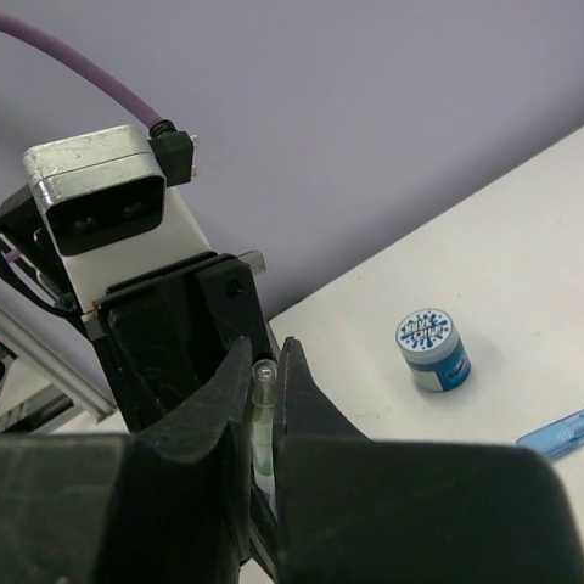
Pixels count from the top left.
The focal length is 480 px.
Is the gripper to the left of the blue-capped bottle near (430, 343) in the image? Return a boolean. true
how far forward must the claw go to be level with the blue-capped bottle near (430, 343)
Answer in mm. 192
